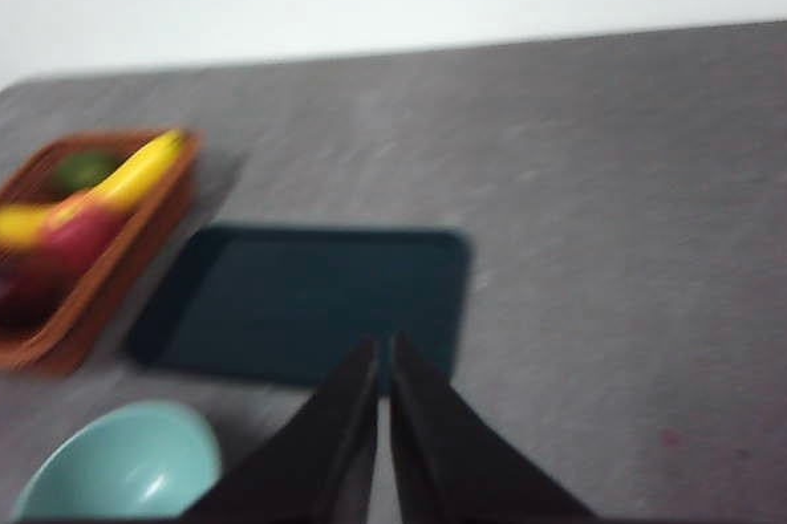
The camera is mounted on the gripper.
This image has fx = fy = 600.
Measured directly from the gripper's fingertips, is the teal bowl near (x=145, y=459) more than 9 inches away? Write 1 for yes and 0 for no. 1
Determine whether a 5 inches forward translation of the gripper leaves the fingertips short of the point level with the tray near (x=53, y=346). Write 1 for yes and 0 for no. 1
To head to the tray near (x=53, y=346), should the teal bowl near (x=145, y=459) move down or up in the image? Up.
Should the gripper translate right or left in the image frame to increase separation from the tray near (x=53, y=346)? Right.
